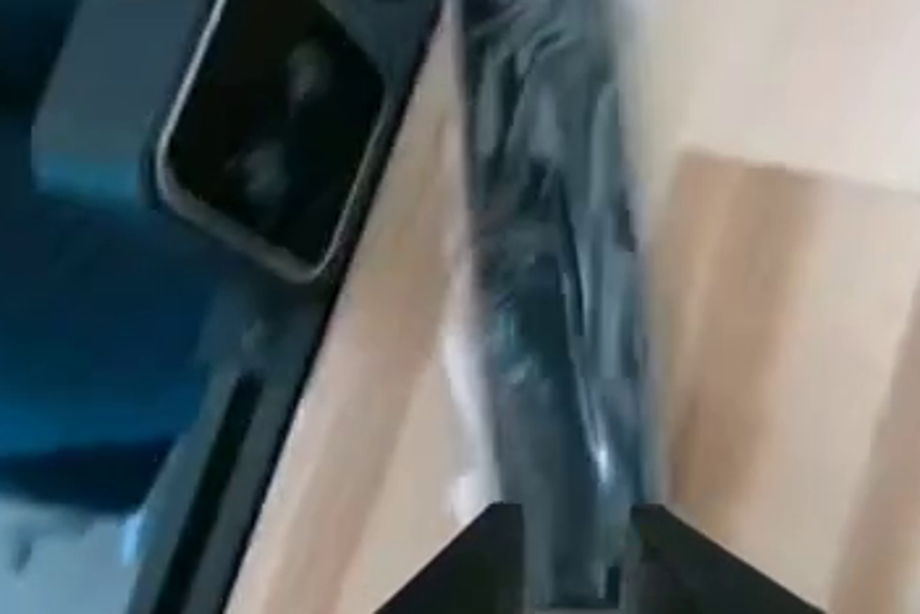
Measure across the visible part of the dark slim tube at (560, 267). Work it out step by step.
Actual size ~ 2.8 cm
Edges: (473, 276), (640, 260)
Size in the image = sqrt((640 - 473)**2 + (276 - 260)**2) = 168 px
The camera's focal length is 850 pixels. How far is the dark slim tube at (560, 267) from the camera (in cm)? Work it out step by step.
Depth = focal length * actual size / size in the image = 850 * 2.8 / 168 = 14.2 cm
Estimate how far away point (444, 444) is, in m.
0.147
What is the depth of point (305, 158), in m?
0.143
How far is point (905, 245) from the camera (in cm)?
13.1
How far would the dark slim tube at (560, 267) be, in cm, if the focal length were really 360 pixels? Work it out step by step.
Depth = focal length * actual size / size in the image = 360 * 2.8 / 168 = 6.0 cm
